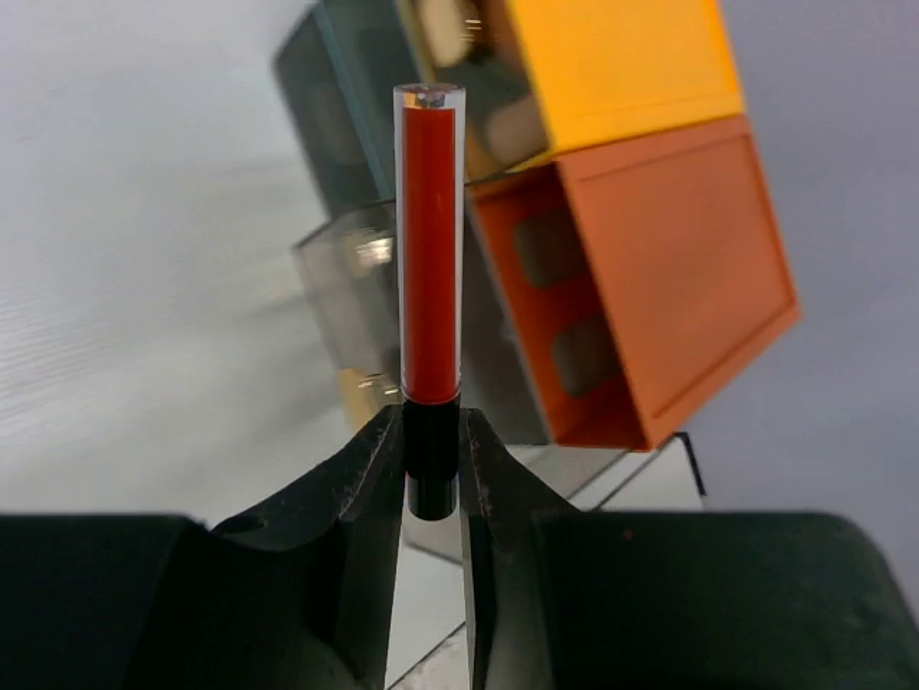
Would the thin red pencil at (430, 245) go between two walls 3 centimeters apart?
yes
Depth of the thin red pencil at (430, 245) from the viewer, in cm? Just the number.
11.0
